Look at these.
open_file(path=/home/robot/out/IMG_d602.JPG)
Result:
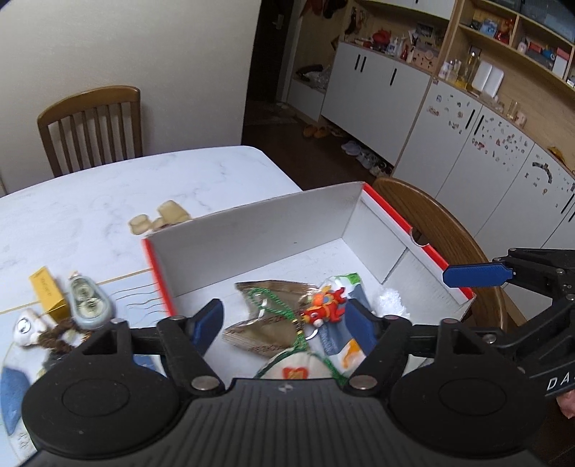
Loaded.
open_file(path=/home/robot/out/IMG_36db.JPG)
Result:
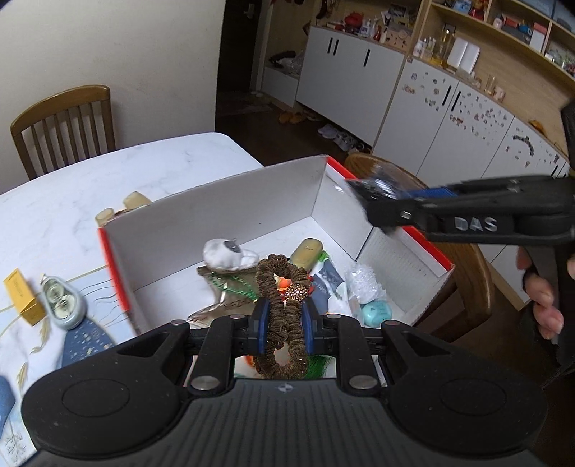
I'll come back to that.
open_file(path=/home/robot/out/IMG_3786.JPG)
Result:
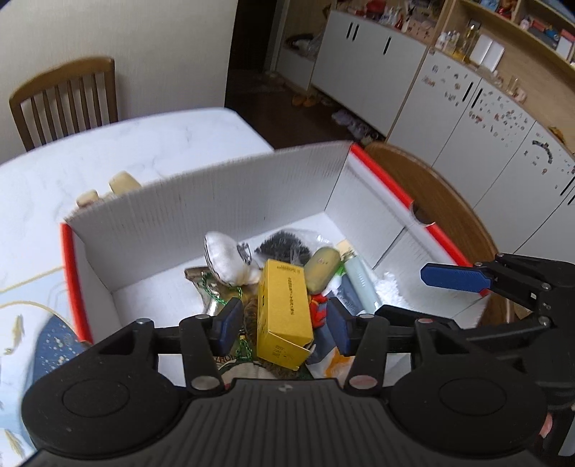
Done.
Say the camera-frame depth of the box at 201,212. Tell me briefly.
About 229 mm from the camera.
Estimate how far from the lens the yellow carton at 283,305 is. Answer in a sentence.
The depth is 176 mm.
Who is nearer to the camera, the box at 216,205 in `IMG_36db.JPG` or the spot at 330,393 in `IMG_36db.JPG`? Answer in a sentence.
I'd say the spot at 330,393 in `IMG_36db.JPG`.
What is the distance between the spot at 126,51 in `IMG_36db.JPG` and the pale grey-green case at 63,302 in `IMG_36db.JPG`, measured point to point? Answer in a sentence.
The distance is about 1056 mm.
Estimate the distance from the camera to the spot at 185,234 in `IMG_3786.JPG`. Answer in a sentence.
The spot at 185,234 in `IMG_3786.JPG` sits about 237 mm away.
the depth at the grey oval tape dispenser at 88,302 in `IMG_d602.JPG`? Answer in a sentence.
Its depth is about 249 mm.
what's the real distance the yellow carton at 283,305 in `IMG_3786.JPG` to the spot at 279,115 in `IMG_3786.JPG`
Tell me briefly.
approx 2211 mm
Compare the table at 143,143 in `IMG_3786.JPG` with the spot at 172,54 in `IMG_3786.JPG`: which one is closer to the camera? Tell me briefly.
The table at 143,143 in `IMG_3786.JPG`, I think.
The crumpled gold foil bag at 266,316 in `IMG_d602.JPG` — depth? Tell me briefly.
260 mm.
